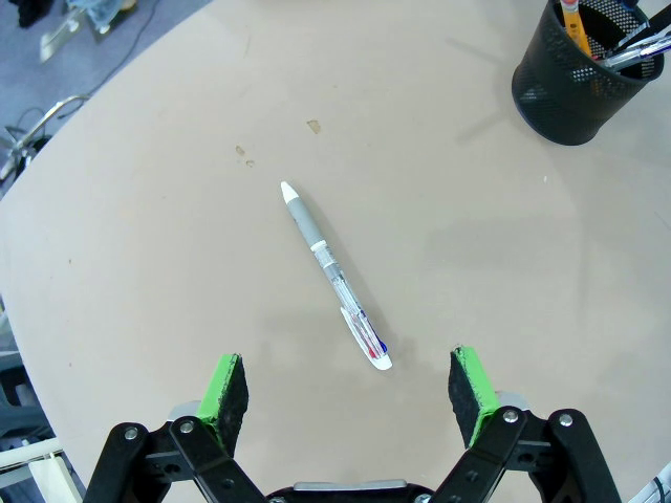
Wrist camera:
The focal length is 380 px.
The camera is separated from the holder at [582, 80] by 164 mm.
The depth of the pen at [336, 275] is 241 mm.
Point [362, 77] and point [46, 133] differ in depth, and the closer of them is point [362, 77].
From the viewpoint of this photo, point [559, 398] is 219 mm away.
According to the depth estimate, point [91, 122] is 298 mm from the camera.
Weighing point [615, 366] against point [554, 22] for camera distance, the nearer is point [554, 22].
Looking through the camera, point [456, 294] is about 238 mm away.
